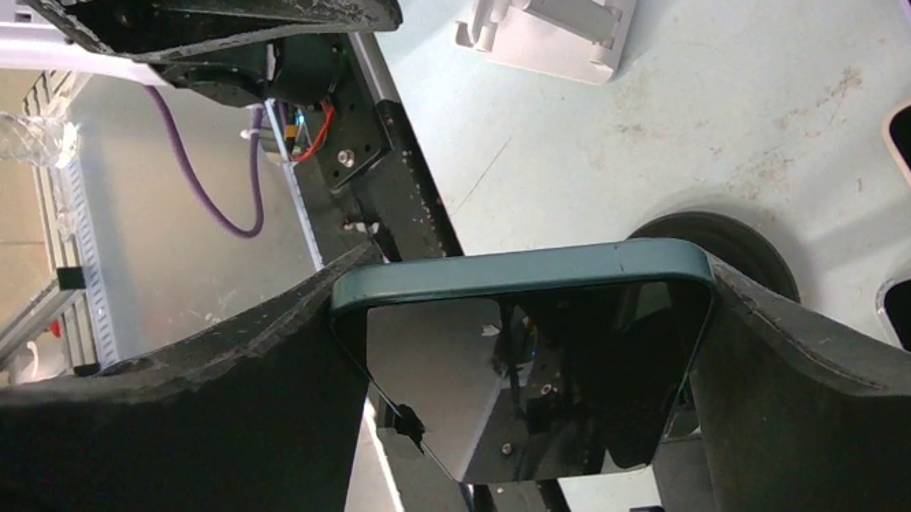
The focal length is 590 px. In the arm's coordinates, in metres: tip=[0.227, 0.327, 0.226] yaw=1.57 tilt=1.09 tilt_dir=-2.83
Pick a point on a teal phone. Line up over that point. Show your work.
Teal phone: pixel (520, 368)
Going straight down, the gripper lands at: (725, 252)
Offset right in the picture ≈ 0.012 m, after correcting for the viewing angle (in raw pixels, the point is left of the landing spot)
Offset up in the picture ≈ -0.023 m
Picture right, in the arm's axes = (cos(yaw), sin(yaw)) = (cos(1.57), sin(1.57)) = (0.001, 1.000)
Picture up, in the arm's axes = (-sin(yaw), cos(yaw)) = (-1.000, 0.001)
Move = offset right × picture right + offset up × picture up = 0.012 × (0.001, 1.000) + (-0.023) × (-1.000, 0.001) = (0.023, 0.012) m
Target = tip + move = (0.227, 0.327) + (0.023, 0.012) = (0.250, 0.339) m
Distance to move = √(0.023² + 0.012²) = 0.026 m
Lined up before the move (within 0.02 m)? 0.026 ≥ 0.02, so no
